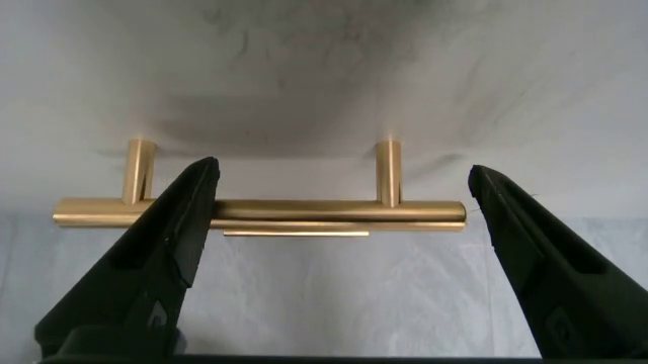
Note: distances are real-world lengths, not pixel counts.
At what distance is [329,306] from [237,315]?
5.83 inches

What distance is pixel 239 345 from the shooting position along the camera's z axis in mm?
525

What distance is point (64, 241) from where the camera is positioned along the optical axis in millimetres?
488

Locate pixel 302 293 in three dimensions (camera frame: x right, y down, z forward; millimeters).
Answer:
(-33, 180, 536)

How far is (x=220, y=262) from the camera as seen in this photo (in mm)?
534

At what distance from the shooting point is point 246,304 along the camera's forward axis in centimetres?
53.1

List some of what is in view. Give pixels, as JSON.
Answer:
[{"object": "handle", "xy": [303, 211]}]

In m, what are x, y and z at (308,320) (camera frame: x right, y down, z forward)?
(-0.023, 0.222, 0.532)

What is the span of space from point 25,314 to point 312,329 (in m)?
0.43

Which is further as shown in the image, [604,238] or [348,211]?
[604,238]

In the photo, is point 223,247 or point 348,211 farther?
point 223,247

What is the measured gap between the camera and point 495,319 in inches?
20.95

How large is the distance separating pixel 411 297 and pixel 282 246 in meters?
0.22

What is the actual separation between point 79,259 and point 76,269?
0.01m

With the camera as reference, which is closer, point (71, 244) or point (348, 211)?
point (348, 211)

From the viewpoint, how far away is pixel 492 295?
536mm

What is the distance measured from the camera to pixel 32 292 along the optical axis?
48.5 centimetres

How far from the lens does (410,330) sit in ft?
1.74
